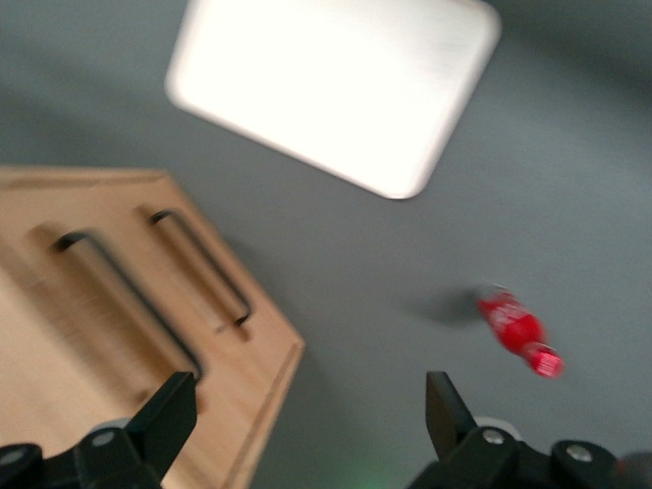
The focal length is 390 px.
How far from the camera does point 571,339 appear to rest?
22.76 inches

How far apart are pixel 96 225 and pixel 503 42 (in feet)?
1.773

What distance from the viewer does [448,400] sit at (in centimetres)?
11.5

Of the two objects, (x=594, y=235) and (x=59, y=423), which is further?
(x=594, y=235)

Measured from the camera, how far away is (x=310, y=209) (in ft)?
1.903

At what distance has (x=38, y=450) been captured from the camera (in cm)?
9.5

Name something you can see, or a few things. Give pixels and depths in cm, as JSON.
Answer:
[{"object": "cream tray", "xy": [336, 82], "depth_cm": 54.1}, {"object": "red bottle", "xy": [514, 326], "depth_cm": 46.8}]

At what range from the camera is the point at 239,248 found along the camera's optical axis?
602 mm

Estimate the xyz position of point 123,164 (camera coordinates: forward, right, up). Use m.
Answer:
(0.592, -0.314, 0.123)

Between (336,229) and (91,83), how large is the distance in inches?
16.61

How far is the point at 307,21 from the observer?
529 mm

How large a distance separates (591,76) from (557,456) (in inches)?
22.73

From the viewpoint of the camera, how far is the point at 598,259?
55.2 centimetres

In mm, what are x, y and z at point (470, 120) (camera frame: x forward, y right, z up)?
(534, 191, 170)

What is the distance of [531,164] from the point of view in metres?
0.537

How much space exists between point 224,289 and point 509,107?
0.451 meters

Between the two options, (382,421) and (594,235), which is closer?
(594,235)

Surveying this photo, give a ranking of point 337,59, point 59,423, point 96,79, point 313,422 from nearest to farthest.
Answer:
point 59,423 → point 337,59 → point 96,79 → point 313,422
